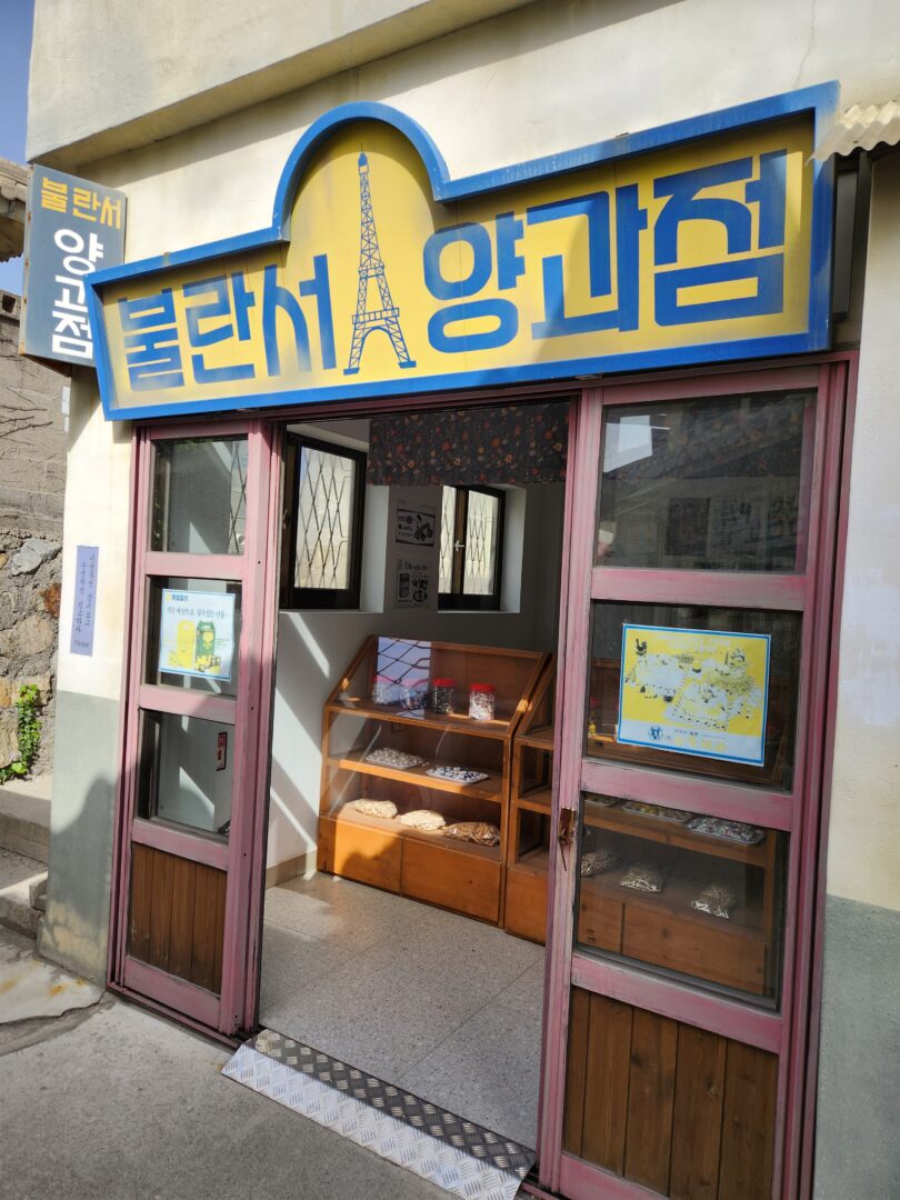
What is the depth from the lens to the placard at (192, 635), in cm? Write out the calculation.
Edges: (196, 590), (196, 678)
True size across the view ≈ 30.9 cm
Size in the image = 678 − 590 = 88 px
Focal length ≈ 800 px
Distance from the camera = focal length × true size / size in the image = 800 × 30.9 / 88 = 280.9 cm
